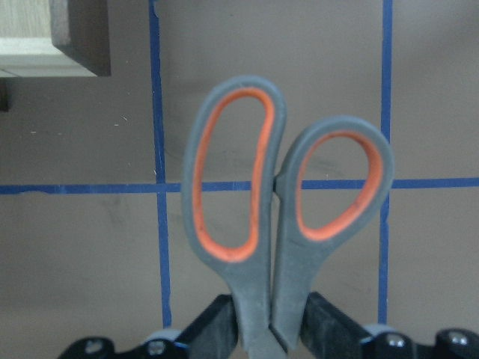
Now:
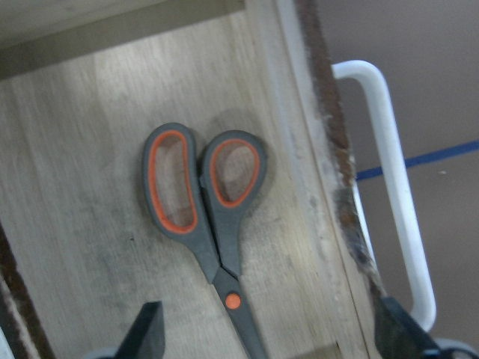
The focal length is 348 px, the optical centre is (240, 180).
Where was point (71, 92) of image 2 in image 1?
out of view
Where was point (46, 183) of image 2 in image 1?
out of view
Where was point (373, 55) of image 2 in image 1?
out of view
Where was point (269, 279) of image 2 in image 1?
out of view
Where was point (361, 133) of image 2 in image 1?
out of view
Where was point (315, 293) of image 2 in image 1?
out of view
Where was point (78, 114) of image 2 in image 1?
out of view
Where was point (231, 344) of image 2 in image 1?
out of view
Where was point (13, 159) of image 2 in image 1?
out of view
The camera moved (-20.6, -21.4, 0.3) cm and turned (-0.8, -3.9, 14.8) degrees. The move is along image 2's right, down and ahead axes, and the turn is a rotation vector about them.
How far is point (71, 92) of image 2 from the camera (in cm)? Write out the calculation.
Match in image 1: out of view, so can't triangulate
Estimated depth ≈ 21.6 cm
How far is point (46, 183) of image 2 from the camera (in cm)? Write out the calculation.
Match in image 1: out of view, so can't triangulate
Estimated depth ≈ 22.1 cm
